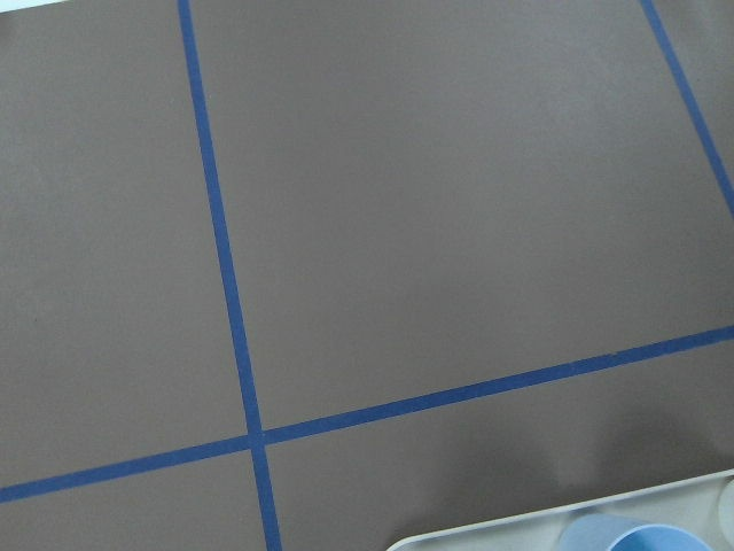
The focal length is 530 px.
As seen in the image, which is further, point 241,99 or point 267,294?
point 241,99

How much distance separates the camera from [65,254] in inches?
15.44

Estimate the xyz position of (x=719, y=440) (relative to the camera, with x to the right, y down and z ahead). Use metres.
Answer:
(0.248, 0.114, 0.374)

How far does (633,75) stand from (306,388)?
1.154ft

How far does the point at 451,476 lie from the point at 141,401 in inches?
8.74

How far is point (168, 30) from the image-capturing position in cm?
42.5

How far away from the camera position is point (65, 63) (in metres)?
0.419

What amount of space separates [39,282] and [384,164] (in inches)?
10.58

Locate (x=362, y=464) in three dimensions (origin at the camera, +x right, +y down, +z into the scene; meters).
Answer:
(-0.003, 0.128, 0.368)

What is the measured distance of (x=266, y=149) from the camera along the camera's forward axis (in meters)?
0.408

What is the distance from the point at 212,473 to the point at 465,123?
1.036 ft

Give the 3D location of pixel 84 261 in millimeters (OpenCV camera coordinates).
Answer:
(-208, -13, 391)

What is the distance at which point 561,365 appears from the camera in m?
0.382

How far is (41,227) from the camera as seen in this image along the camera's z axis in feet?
1.297

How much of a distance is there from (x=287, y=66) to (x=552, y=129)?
213 mm

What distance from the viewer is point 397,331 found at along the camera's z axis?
385 millimetres

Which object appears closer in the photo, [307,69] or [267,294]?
[267,294]

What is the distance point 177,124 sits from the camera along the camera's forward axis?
0.411 m

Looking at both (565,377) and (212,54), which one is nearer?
(565,377)

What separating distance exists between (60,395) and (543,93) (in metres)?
0.423

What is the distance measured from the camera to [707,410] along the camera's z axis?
1.238ft
